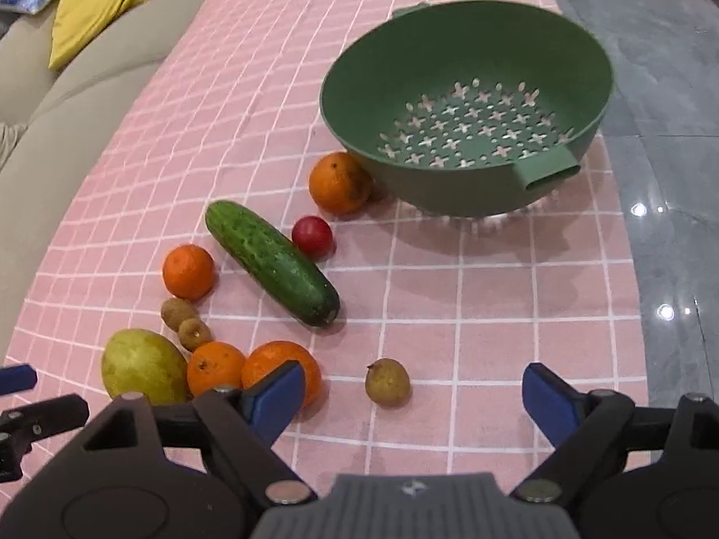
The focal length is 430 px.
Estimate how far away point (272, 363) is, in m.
0.229
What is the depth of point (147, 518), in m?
0.044
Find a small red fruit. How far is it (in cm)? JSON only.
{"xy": [311, 236], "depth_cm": 28.9}
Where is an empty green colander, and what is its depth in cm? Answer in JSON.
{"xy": [467, 112], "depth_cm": 34.8}
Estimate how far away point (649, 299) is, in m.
0.645
